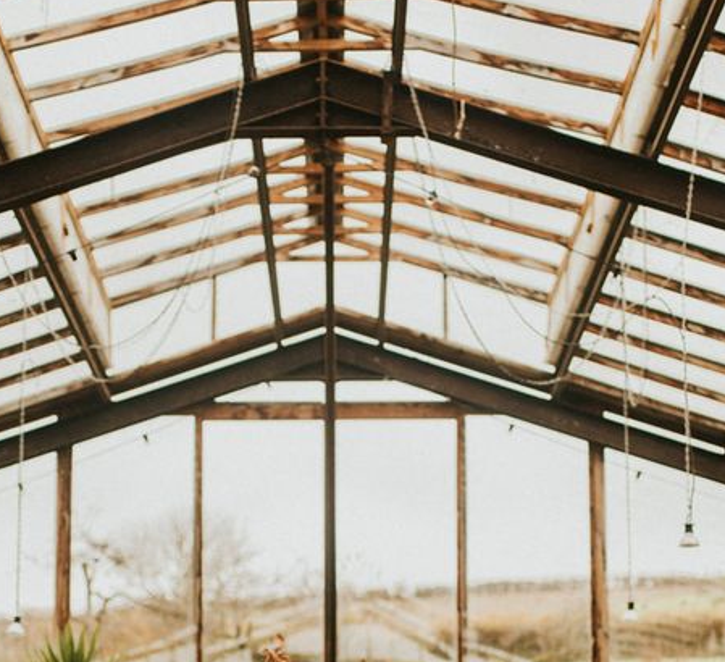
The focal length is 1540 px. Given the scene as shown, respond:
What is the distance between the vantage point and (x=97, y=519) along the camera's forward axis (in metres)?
11.6

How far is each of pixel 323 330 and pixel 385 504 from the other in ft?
4.70

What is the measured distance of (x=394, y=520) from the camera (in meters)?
11.7

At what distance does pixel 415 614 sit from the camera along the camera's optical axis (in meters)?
11.6

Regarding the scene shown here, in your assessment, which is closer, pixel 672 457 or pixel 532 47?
pixel 532 47

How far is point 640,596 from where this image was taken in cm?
1158

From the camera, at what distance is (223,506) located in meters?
11.7

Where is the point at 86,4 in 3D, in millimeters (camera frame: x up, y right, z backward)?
(1613, -1362, -7554)

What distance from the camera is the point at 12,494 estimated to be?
1155cm

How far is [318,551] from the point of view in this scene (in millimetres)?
11652

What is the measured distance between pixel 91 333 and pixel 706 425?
456cm

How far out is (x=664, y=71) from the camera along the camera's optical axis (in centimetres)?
754

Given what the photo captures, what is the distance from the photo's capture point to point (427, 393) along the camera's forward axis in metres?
11.9

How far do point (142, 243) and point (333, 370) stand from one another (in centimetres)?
194

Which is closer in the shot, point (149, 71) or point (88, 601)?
point (149, 71)

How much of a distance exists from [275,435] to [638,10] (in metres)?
5.30

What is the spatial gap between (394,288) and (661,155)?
11.1 ft

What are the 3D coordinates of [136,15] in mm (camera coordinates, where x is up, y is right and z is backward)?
(1592, -1140, -7733)

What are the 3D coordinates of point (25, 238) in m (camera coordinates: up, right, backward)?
(0.55, -2.00, -9.10)

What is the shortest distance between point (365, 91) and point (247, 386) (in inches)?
148

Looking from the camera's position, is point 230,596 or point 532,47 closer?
point 532,47
